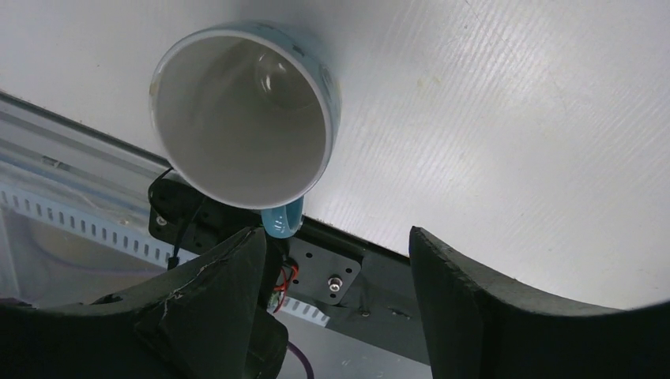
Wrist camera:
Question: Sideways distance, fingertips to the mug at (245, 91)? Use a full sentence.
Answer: The TCP must translate sideways to align with the mug at (245, 91), by 6.2 cm to the left.

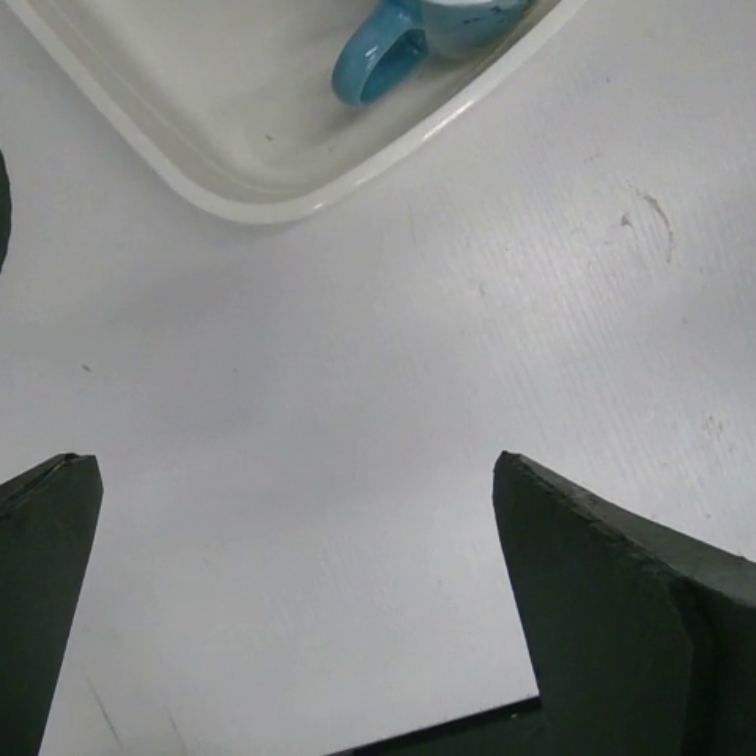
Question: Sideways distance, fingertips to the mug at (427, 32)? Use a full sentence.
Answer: The TCP must translate sideways to align with the mug at (427, 32), by 5.3 cm to the right.

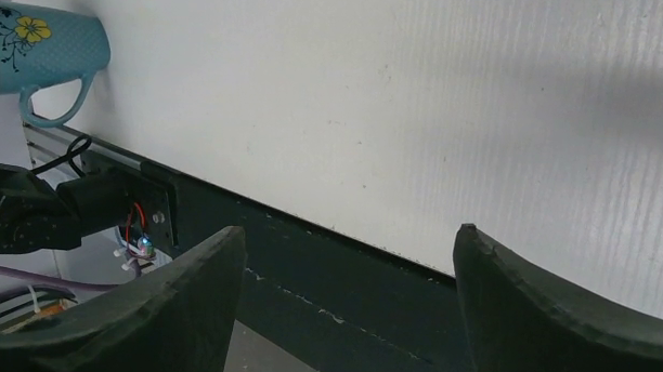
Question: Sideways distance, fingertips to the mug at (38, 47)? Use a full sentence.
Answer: The TCP must translate sideways to align with the mug at (38, 47), by 28.3 cm to the left.

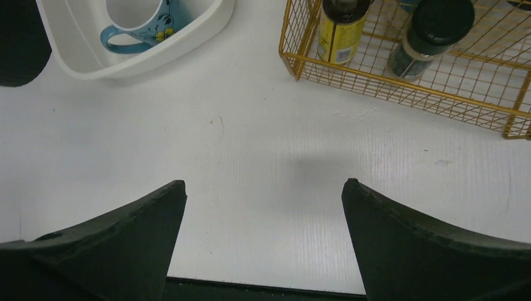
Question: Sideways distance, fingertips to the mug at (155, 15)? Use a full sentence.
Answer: The TCP must translate sideways to align with the mug at (155, 15), by 12.1 cm to the left.

